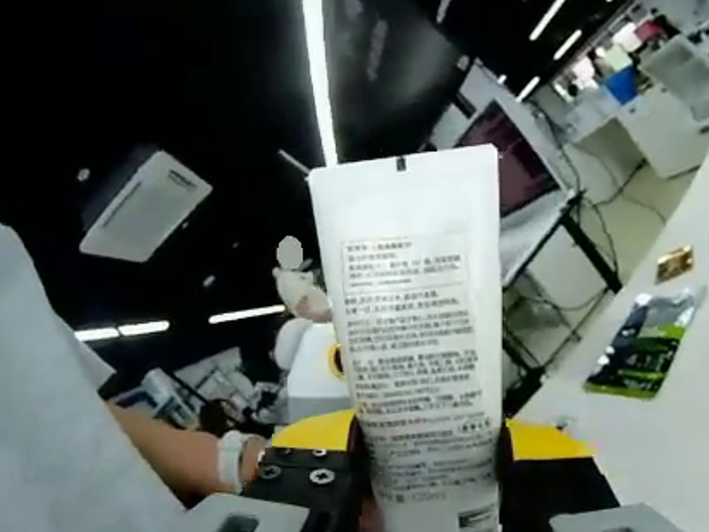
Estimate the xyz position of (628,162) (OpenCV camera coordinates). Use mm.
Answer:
(2734, -1063, 2816)

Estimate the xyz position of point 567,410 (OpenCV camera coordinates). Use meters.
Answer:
(0.229, 0.168, 0.335)

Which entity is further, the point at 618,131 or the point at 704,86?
the point at 618,131

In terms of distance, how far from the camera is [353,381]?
0.332 feet

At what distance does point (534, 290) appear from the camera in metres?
1.825

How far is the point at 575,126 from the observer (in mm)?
2798

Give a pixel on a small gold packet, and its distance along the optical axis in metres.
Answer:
[673, 264], 0.346 metres

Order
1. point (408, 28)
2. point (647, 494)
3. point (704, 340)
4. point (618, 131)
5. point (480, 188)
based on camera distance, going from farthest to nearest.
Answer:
1. point (618, 131)
2. point (408, 28)
3. point (704, 340)
4. point (647, 494)
5. point (480, 188)

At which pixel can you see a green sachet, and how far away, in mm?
(642,338), 305 mm

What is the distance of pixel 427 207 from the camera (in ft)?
0.311

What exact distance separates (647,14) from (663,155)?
3457mm

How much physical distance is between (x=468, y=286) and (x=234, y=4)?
2.469 metres

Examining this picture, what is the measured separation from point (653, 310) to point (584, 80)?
539.7 centimetres

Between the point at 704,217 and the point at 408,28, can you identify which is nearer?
the point at 704,217

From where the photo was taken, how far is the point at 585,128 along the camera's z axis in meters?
2.637

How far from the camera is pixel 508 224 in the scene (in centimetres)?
77.7

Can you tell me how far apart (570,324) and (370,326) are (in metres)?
2.062

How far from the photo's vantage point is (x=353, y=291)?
0.099 metres

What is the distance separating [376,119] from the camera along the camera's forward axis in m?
0.907
